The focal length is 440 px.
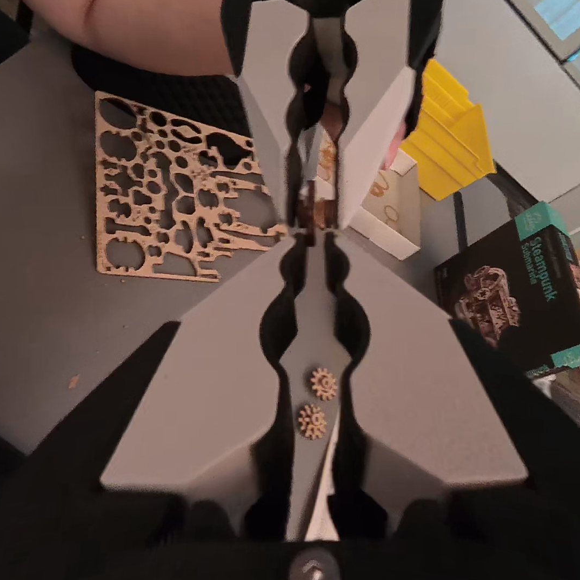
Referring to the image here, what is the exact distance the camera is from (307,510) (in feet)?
1.124

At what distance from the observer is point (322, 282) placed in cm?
46.5

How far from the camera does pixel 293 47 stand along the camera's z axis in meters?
0.166

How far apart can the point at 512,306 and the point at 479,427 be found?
1.476 feet

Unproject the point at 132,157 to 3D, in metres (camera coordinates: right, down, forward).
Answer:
(-0.136, -0.117, 0.390)

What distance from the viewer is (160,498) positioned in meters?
0.065

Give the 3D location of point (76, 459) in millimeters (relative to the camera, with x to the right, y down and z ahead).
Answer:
(-32, 26, 71)

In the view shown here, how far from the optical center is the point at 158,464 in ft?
0.227

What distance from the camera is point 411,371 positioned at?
8.2cm

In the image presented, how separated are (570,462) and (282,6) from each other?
0.188 m

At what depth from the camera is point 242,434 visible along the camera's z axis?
0.237ft

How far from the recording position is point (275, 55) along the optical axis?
0.547 feet

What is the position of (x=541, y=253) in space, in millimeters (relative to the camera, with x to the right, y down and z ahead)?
(280, -40, 459)

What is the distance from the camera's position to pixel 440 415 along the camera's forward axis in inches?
2.86
